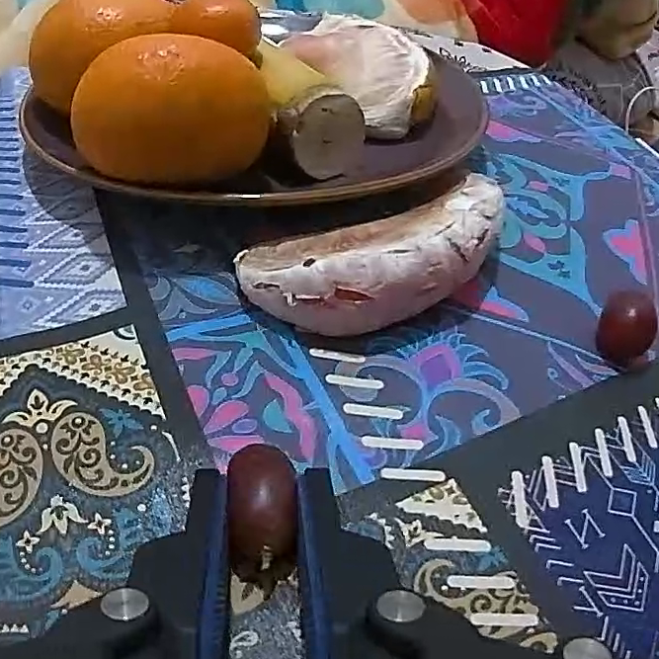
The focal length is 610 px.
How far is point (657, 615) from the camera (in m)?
0.106
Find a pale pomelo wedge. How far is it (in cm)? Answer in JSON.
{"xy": [370, 272], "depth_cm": 15.5}
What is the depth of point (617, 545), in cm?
12.0
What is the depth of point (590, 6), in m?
0.544
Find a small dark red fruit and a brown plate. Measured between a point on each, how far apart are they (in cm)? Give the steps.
Small dark red fruit: pixel (261, 501), depth: about 11.7 cm
Brown plate: pixel (446, 148), depth: about 20.9 cm
Difference in the image plane: about 12.1 cm
Depth difference = 20.9 - 11.7 = 9.2 cm
Distance = sqrt(difference in the image plane^2 + depth difference^2) = sqrt(12.1^2 + 9.2^2) = 15.2 cm
